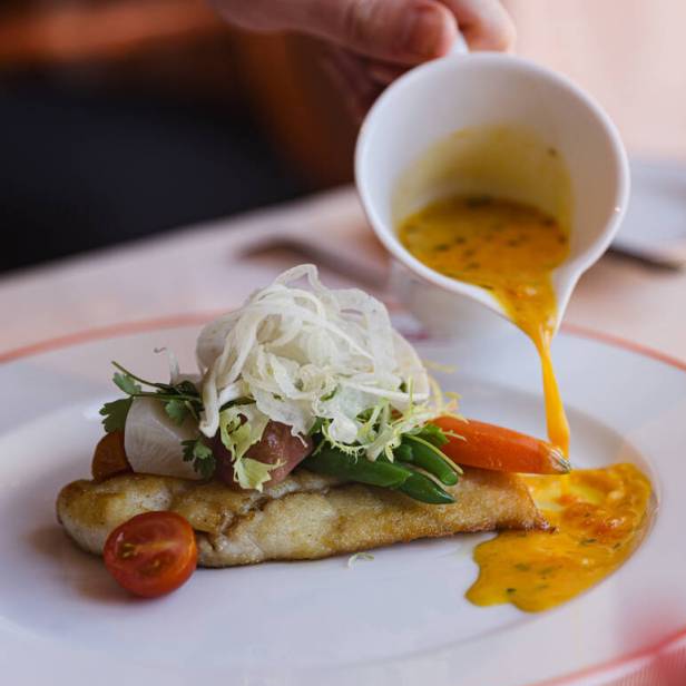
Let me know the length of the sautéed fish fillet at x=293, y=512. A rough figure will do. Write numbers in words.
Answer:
fourteen centimetres
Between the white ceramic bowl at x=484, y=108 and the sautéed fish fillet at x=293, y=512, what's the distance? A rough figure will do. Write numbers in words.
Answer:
seventeen centimetres
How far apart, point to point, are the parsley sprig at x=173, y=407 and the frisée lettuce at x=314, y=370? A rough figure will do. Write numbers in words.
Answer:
four centimetres
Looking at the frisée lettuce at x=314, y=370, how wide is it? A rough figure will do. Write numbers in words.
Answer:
eight centimetres
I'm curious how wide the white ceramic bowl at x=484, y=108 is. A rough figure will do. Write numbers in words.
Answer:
eight centimetres
